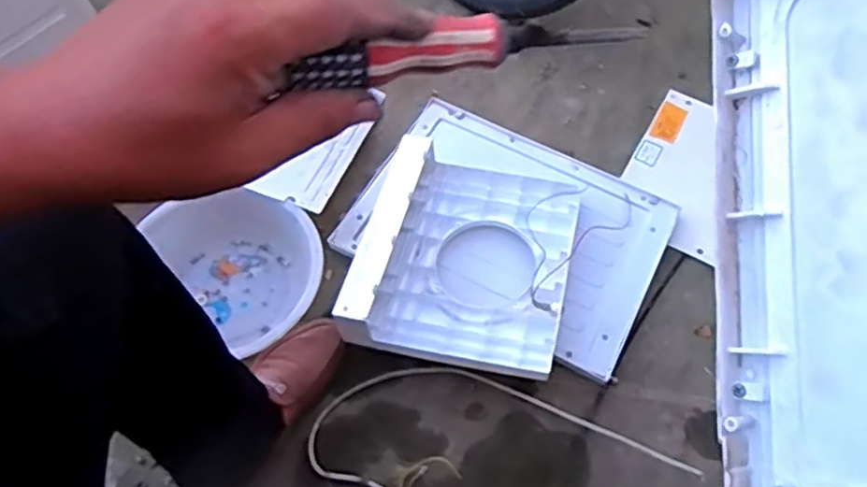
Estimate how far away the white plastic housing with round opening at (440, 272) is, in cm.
93.5
